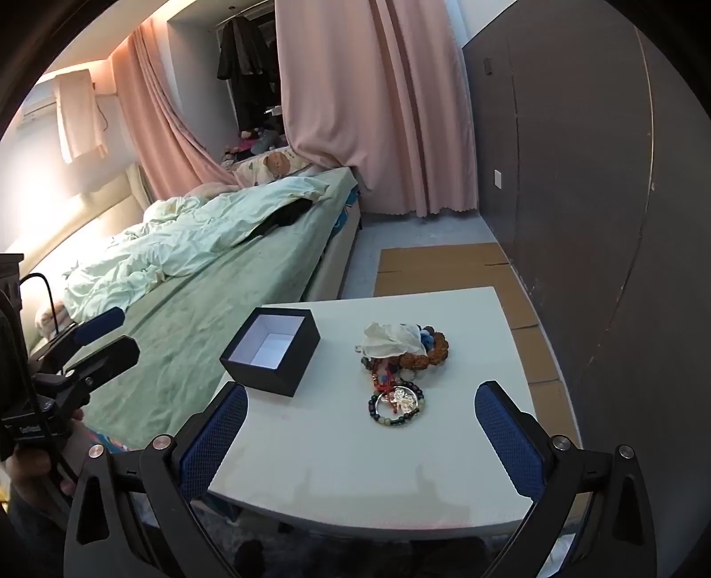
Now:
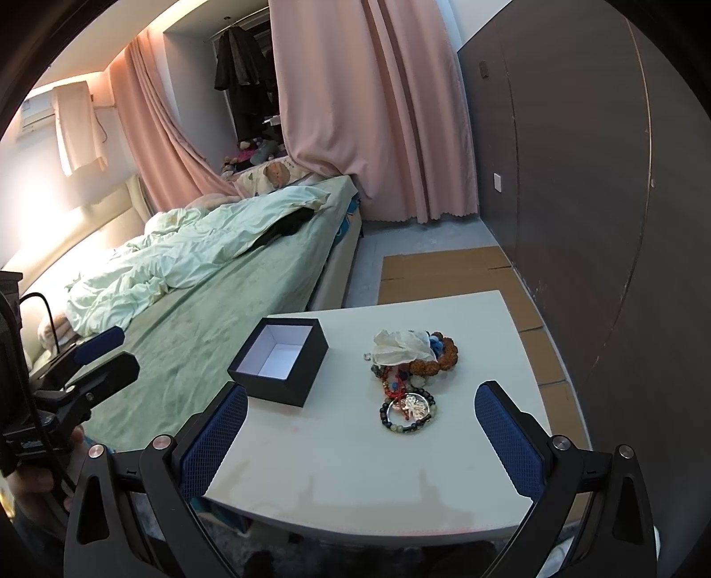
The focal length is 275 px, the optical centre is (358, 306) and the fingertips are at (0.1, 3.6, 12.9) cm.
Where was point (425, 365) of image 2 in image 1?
[414, 359]
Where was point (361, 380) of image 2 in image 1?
[352, 372]
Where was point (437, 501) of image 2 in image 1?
[434, 495]
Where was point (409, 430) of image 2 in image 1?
[397, 423]
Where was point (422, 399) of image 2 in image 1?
[411, 392]
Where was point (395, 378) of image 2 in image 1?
[385, 370]
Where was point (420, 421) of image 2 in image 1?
[408, 415]
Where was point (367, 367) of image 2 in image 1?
[357, 358]
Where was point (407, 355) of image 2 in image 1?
[397, 348]
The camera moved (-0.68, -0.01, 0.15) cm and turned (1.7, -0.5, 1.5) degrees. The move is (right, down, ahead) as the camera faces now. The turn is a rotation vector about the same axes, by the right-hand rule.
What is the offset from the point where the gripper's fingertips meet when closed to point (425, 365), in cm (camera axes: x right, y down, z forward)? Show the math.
Match in image 1: (414, 359)
Lens distortion: small
Corrected for the turn = (414, 359) rotated by (-1.7, 0.5, -1.5) degrees = (418, 366)
Shift in x = 418 - 425 = -7 px, too small to triangulate
Depth by eye: about 30.7 cm
Right of the camera: about 7.7 cm
Down from the camera: about 6.9 cm
Offset = (right, down, depth) - fingertips = (7.7, 6.9, 30.7) - (0.1, 3.6, 12.9) = (7.6, 3.3, 17.8) cm
Between the fingers? no
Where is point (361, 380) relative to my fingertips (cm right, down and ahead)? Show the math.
Match in image 1: (352, 372)
Lens distortion: small
Corrected for the turn = (352, 372) rotated by (-1.7, 0.5, -1.5) degrees = (356, 381)
Shift in x = 356 - 361 = -5 px, too small to triangulate
Depth by eye: about 35.8 cm
Right of the camera: about 0.4 cm
Down from the camera: about 10.0 cm
Offset = (right, down, depth) - fingertips = (0.4, 10.0, 35.8) - (0.1, 3.6, 12.9) = (0.3, 6.4, 22.9) cm
Between the fingers? no
